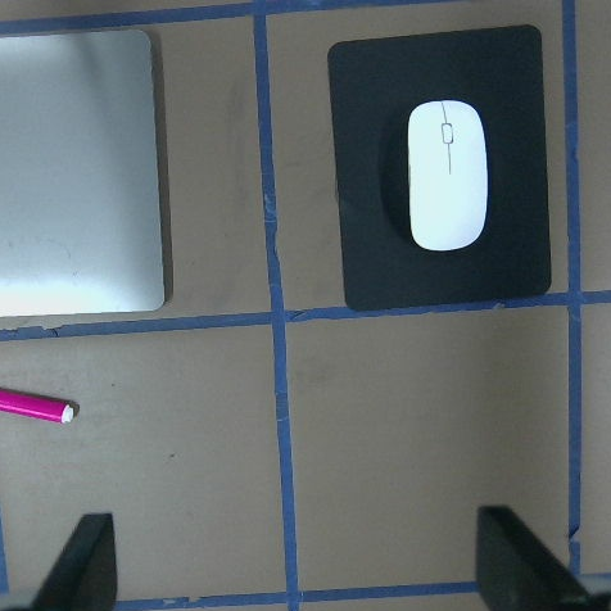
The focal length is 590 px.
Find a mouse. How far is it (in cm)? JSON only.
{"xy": [446, 172], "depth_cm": 44.6}
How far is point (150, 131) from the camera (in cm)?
46.3
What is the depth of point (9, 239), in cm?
47.2
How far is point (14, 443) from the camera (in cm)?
49.5
